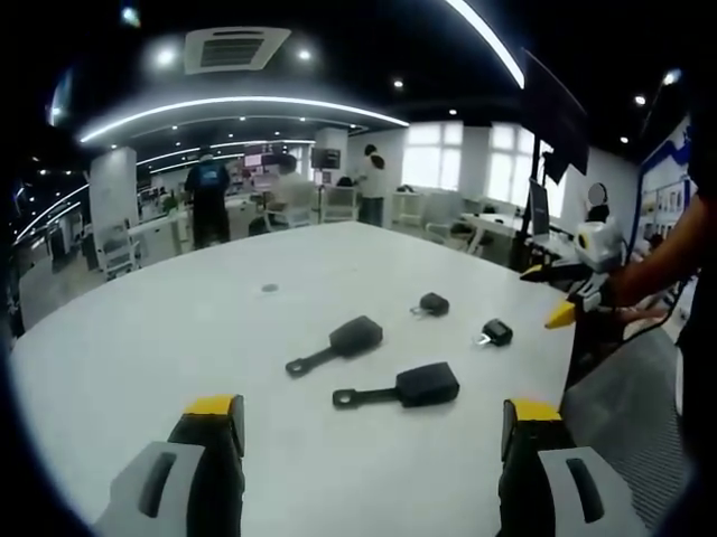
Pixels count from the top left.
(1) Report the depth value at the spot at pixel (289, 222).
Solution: It's roughly 264.4 cm from the lens.
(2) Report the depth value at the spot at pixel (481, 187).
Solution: It's roughly 373.0 cm from the lens.
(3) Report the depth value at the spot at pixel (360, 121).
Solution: It's roughly 466.0 cm from the lens.
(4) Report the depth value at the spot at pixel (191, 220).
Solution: It's roughly 232.0 cm from the lens.
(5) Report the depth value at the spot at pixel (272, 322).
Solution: It's roughly 42.1 cm from the lens.
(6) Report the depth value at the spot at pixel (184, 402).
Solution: It's roughly 22.8 cm from the lens.
